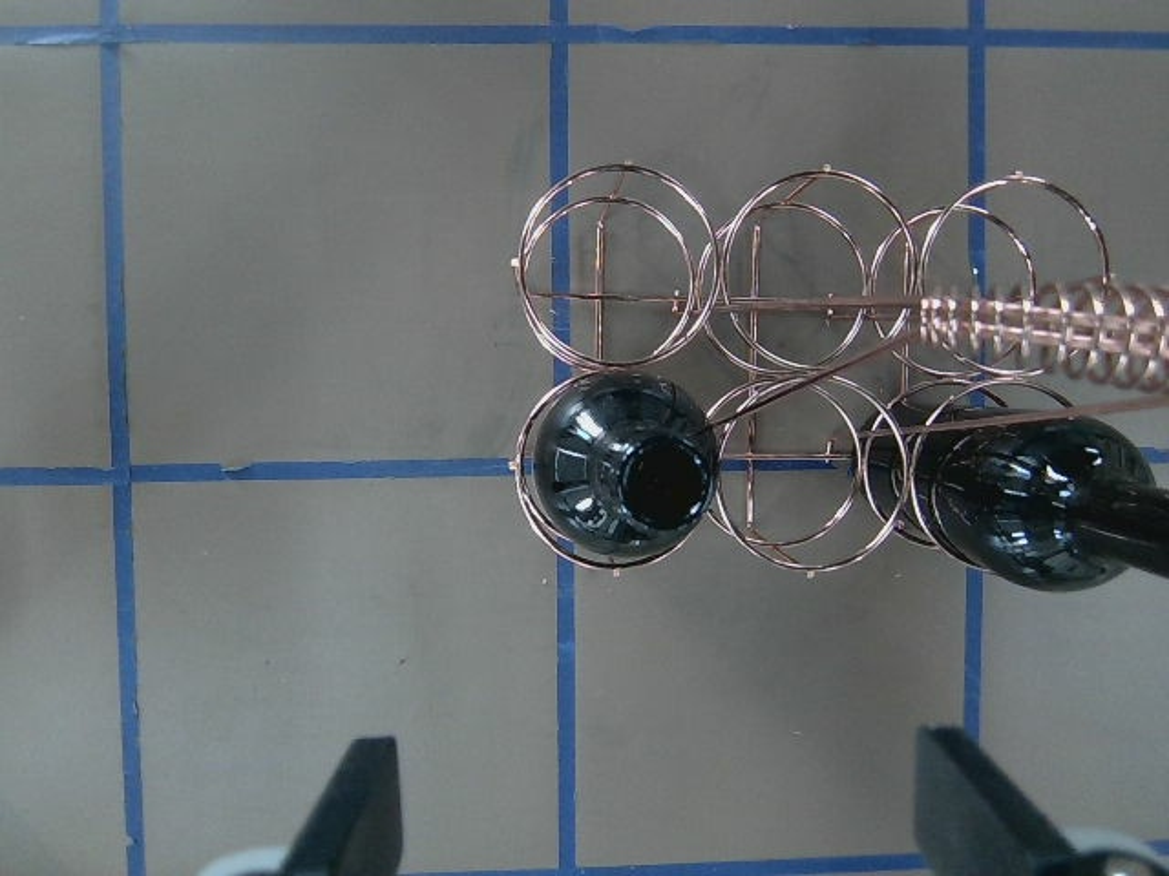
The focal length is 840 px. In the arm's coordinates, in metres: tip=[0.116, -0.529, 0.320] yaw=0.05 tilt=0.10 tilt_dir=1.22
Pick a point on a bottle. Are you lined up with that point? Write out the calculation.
Bottle: pixel (651, 497)
Spot straight below the gripper: (589, 543)
Error right in the image ~ 0.007 m
Error up in the image ~ 0.043 m
Image right, in the arm's axes = (cos(yaw), sin(yaw)) = (cos(0.05), sin(0.05)) = (0.999, 0.050)
Image up, in the arm's axes = (-sin(yaw), cos(yaw)) = (-0.050, 0.999)
Move = error right * image right + error up * image up = 0.007 * (0.999, 0.050) + 0.043 * (-0.050, 0.999) = (0.005, 0.043) m
Target = tip + move = (0.116, -0.529) + (0.005, 0.043) = (0.121, -0.486) m
Distance to move = sqrt(0.005**2 + 0.043**2) = 0.043 m
Lined up (within 0.02 m)? 0.043 >= 0.02, so no
